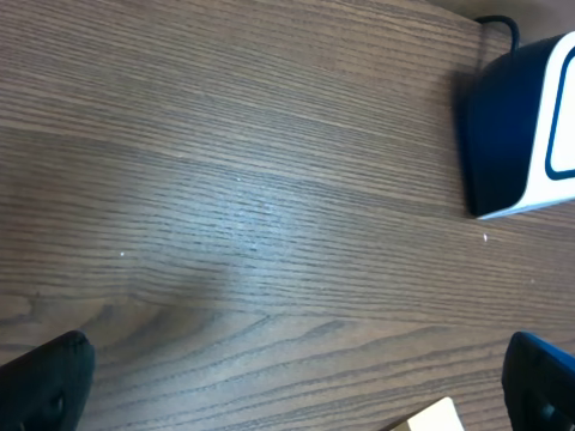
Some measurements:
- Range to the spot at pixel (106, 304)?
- 21.6 centimetres, roughly.
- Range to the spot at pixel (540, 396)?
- 7.4 centimetres, roughly.
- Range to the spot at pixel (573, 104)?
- 24.3 centimetres, roughly.
